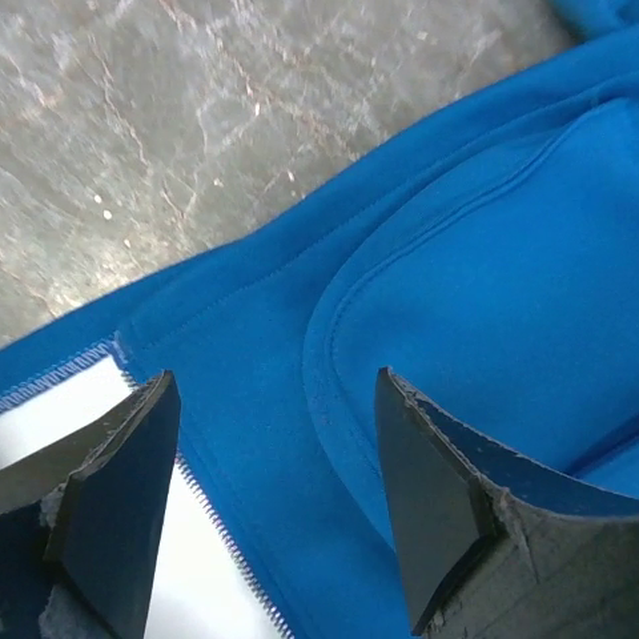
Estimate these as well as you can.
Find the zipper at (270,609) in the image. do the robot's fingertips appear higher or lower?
higher
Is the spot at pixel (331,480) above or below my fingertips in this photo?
below
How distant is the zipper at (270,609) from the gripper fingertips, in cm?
11.1 cm
